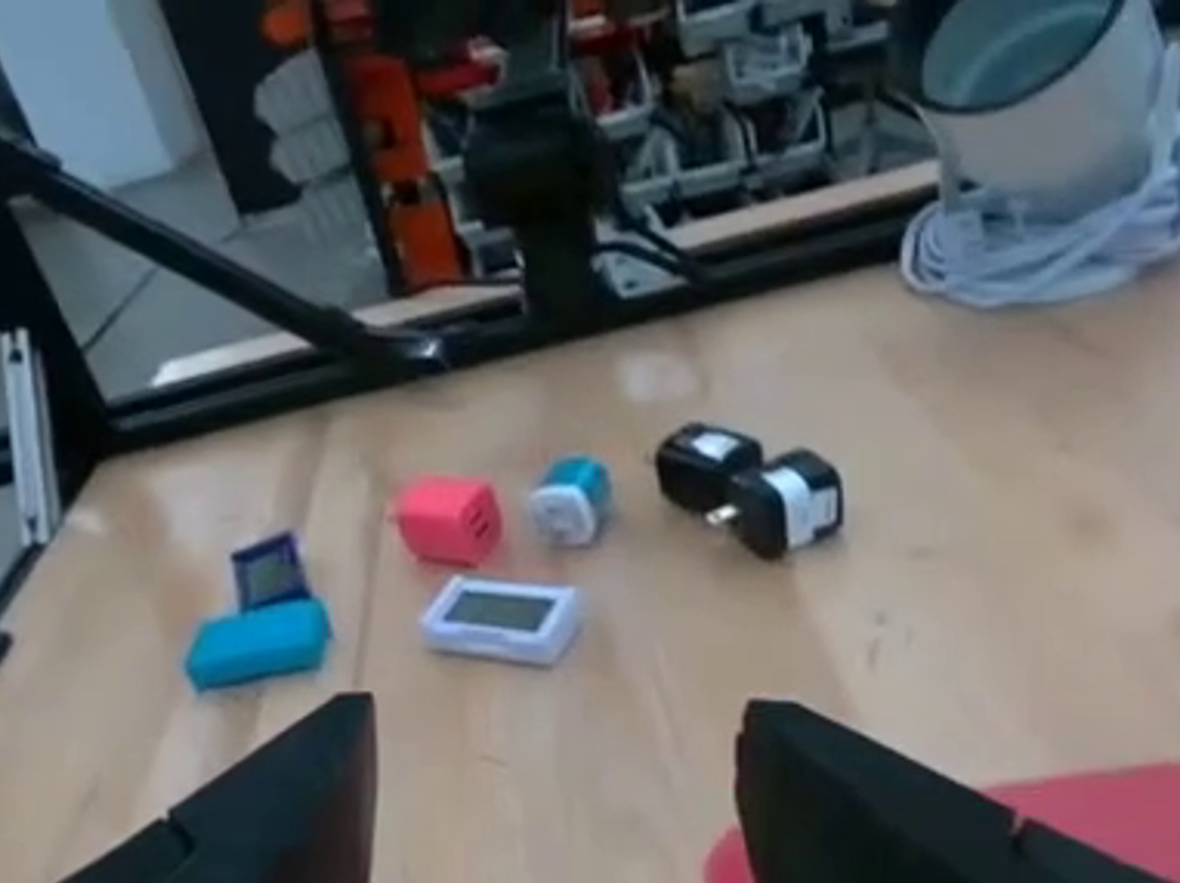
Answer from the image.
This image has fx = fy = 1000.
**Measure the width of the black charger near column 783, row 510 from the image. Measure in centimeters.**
4.7 centimeters.

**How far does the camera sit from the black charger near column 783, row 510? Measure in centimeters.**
40.9 centimeters.

